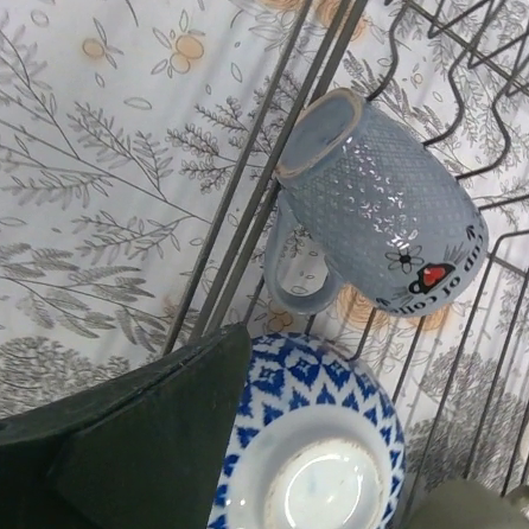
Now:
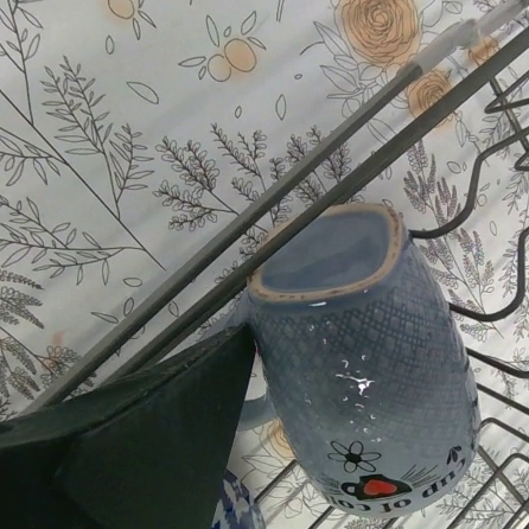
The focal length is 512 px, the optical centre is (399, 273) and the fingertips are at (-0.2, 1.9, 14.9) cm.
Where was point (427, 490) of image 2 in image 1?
[466, 264]
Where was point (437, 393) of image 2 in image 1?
[433, 189]
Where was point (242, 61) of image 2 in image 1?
[193, 50]
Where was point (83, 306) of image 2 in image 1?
[173, 271]
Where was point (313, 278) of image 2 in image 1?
[315, 147]
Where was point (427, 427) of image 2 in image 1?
[440, 214]
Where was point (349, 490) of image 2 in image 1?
[415, 289]
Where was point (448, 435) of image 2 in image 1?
[459, 218]
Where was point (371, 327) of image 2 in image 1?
[369, 155]
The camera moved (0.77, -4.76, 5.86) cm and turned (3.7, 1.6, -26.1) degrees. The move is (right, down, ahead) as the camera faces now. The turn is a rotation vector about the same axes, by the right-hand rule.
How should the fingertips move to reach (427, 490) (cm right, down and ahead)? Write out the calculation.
Same point in image 1: (466, 264)
Lens distortion: small
Without the rotation = (466, 264) rotated by (-3.7, -1.6, 26.1) degrees = (442, 323)
Disparity in y = 323 − 490 = -167 px
Pixels from centre = 323 − 273 = 50 px
Depth = (focal length × move down − pixels from centre × move ahead) / disparity = (512 × (-4.76) − 50 × 5.86) / (-167) = (-2437.12 − 293) / (-167) = -2730.12 / (-167) = 16.3 cm
Right of the camera = (x − centre x) × depth / focal length = (427 − 399) × 16.3 / 512 = 0.9 cm
Down from the camera = (y − centre y) × depth / focal length = (490 − 273) × 16.3 / 512 = 6.9 cm
Offset = (right, down, depth) − fingertips = (0.9, 6.9, 16.3) − (-0.2, 1.9, 14.9) = (1.1, 5.0, 1.4) cm
Between the fingers? no
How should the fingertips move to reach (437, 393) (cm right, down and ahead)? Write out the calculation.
Same point in image 1: (433, 189)
Lens distortion: small
Without the rotation = (433, 189) rotated by (-3.7, -1.6, 26.1) degrees = (445, 242)
Disparity in y = 242 − 393 = -151 px
Pixels from centre = 242 − 273 = -31 px
Depth = (focal length × move down − pixels from centre × move ahead) / disparity = (512 × (-4.76) − (-31) × 5.86) / (-151) = (-2437.12 − (-181.66)) / (-151) = -2255.46 / (-151) = 14.9 cm
Right of the camera = (x − centre x) × depth / focal length = (437 − 399) × 14.9 / 512 = 1.1 cm
Down from the camera = (y − centre y) × depth / focal length = (393 − 273) × 14.9 / 512 = 3.5 cm
Offset = (right, down, depth) − fingertips = (1.1, 3.5, 14.9) − (-0.2, 1.9, 14.9) = (1.3, 1.6, 0.0) cm
Between the fingers? maybe
